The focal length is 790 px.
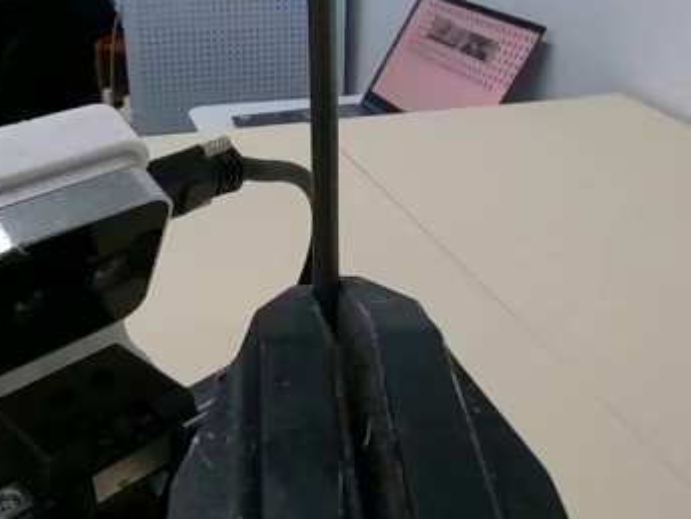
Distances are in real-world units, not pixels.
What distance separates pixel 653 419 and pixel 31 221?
35.8 centimetres

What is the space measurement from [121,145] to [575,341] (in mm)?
372

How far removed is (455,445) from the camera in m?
0.068

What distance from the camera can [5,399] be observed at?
15.0 cm

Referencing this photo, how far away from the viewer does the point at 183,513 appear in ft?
0.209

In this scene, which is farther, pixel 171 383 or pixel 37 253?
pixel 171 383

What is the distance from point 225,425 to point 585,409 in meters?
0.369

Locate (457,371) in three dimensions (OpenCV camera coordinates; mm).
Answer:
(10, 11, 77)

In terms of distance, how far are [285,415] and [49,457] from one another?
0.284ft

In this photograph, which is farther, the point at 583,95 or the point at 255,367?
the point at 583,95

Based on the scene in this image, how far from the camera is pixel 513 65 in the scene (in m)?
0.957

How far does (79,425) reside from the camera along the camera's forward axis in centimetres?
14.6

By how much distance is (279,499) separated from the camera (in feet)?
0.204

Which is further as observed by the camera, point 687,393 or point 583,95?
point 583,95

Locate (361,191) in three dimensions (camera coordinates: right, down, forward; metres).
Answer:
(0.011, -0.054, 0.633)

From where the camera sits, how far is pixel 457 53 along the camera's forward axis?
3.404 ft

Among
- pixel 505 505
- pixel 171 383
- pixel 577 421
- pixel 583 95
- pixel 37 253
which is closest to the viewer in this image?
pixel 505 505

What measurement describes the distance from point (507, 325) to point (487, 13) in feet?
2.067

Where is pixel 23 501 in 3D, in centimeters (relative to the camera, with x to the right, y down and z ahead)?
(-6.0, 4.5, 14.1)

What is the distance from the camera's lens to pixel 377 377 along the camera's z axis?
0.244 ft

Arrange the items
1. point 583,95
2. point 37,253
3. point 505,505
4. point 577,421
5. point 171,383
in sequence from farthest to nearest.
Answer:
point 583,95 → point 577,421 → point 171,383 → point 37,253 → point 505,505

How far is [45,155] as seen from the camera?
0.131m
